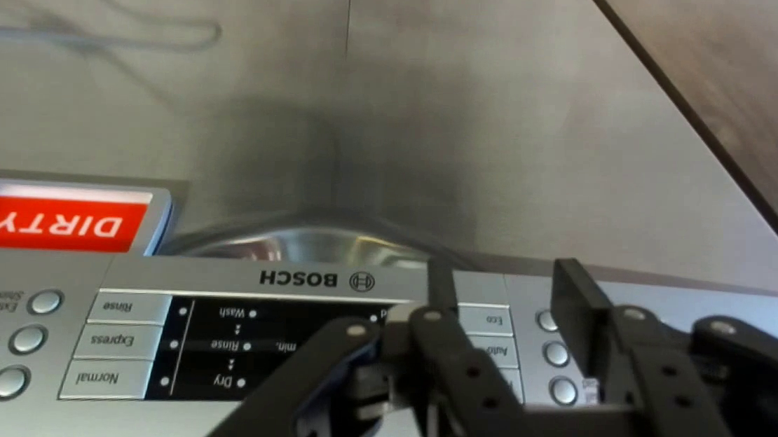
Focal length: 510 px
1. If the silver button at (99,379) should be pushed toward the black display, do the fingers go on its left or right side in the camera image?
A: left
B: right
A
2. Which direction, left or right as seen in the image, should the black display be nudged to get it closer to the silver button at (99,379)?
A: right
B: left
B
